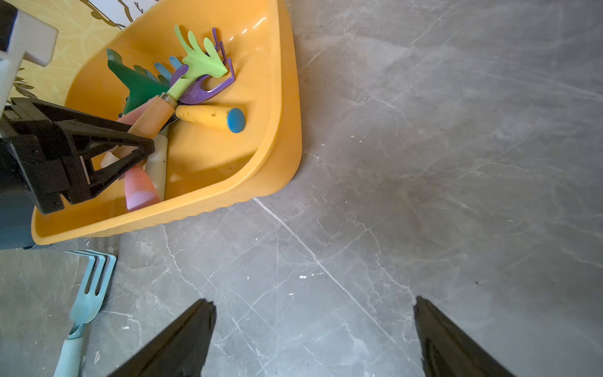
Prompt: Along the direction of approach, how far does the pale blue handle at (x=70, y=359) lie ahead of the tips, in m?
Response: 0.08

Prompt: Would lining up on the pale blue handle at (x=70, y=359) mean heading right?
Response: No

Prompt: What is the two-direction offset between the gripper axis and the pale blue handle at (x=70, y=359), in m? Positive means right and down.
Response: (-0.29, 0.21)

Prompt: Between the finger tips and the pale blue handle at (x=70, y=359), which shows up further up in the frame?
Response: The finger tips

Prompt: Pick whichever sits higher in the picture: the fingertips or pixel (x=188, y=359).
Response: The fingertips

